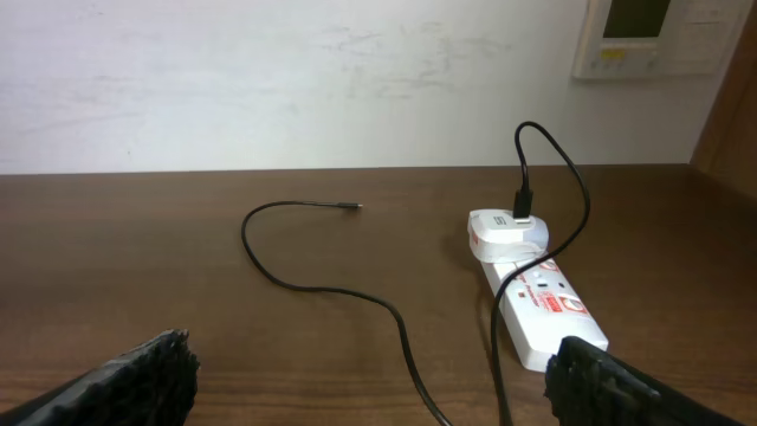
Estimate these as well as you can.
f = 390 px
Centering the tool tip on the white adapter at [545, 312] calls for a sideways translation of 135 millimetres right.
The forward offset of the white adapter at [545, 312] from the gripper's fingertips along the gripper's axis is 174 millimetres.
